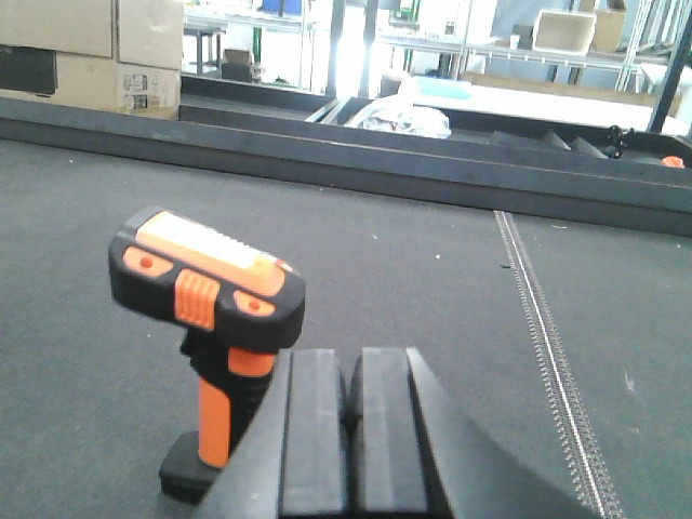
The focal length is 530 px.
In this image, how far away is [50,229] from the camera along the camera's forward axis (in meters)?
0.68

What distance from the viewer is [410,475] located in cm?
8.1

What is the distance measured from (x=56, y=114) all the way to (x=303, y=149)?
1.419 ft

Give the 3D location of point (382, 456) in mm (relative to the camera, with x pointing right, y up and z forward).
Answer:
(6, -34, 84)

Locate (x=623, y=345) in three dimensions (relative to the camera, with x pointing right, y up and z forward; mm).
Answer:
(289, -109, 567)

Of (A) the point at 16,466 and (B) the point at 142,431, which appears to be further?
(B) the point at 142,431

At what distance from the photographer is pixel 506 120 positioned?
5.945 feet

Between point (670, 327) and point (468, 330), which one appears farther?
point (670, 327)

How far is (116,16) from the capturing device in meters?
0.89

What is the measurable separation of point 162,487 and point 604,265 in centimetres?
62.4

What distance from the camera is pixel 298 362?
10.6 centimetres

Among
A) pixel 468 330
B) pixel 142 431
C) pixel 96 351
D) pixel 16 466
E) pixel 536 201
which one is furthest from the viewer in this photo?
pixel 536 201

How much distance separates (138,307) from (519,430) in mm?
317

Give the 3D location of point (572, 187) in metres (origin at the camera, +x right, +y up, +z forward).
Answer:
(0.358, 0.086, 0.857)

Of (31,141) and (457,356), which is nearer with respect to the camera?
(457,356)

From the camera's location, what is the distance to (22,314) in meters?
0.51

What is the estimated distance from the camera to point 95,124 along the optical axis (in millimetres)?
930

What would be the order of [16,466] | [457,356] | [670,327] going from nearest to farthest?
[16,466], [457,356], [670,327]

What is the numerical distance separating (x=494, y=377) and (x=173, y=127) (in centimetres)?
67.9

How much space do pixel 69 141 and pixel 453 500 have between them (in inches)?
40.80

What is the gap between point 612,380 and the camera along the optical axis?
1.680ft

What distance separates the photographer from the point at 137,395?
42.8 centimetres

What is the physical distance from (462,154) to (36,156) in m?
0.79
